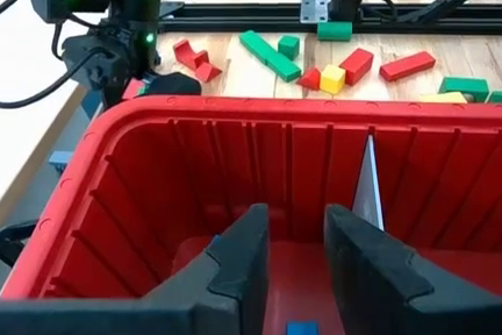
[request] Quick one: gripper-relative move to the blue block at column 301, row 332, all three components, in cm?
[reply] 2.5 cm to the right, 21.2 cm down and 16.8 cm forward
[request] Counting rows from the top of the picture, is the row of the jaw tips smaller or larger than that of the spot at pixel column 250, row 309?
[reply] smaller
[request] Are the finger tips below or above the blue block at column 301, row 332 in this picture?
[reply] above
